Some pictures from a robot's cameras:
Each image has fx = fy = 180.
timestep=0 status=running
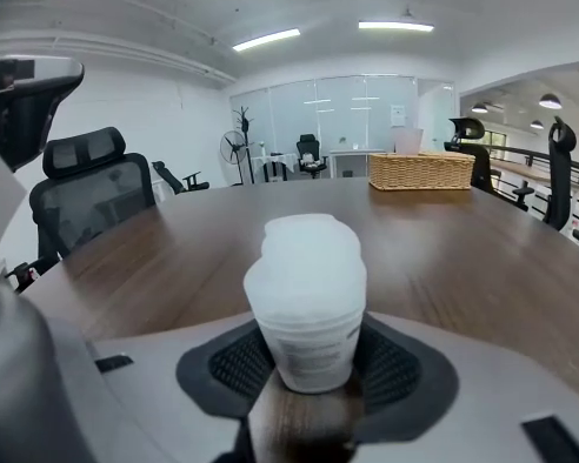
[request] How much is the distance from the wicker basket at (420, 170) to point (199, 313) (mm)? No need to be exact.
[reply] 503
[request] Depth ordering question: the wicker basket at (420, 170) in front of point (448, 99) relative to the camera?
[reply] Yes.
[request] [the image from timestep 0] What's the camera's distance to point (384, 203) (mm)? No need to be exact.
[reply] 321
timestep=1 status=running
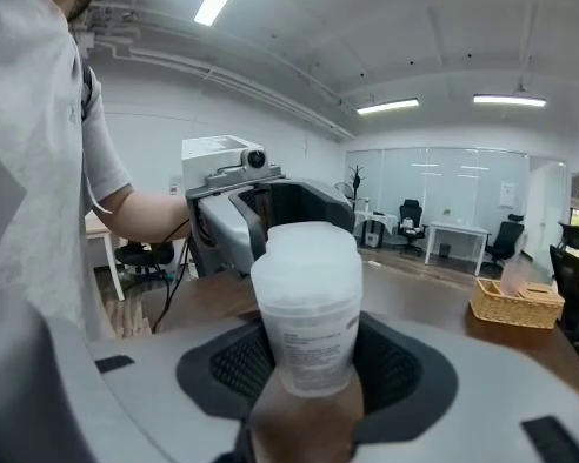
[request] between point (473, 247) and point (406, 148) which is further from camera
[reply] point (406, 148)
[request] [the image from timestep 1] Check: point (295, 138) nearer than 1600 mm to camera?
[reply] No.
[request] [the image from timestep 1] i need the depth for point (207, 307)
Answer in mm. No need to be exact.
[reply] 470
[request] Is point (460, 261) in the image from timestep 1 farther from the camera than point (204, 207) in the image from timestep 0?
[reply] Yes.
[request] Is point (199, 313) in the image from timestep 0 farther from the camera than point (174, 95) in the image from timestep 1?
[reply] No.
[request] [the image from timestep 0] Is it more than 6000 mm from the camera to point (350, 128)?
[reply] No.
